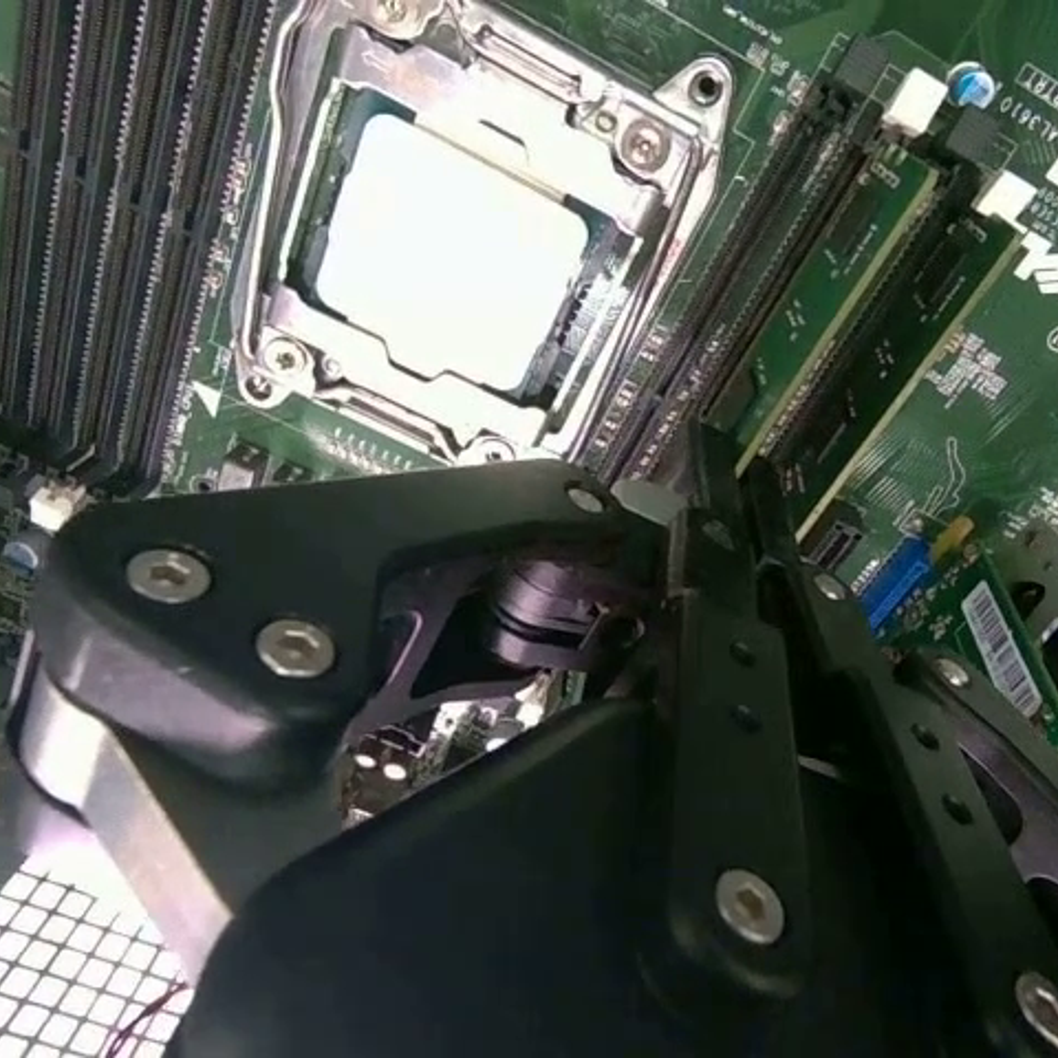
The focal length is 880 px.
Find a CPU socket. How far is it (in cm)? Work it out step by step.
Position in the image: (479, 208)
Edges: (263, 187), (667, 280)
Apparent size = √((667 - 263)² + (280 - 187)²) = 415 px
Actual size ≈ 7.6 cm
Distance = focal length · actual size / apparent size = 880 · 7.6 / 415 = 16.1 cm
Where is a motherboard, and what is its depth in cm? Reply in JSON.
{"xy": [999, 265], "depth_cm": 13.4}
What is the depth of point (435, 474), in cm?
10.3
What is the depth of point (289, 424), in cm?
18.8
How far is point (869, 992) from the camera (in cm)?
6.8
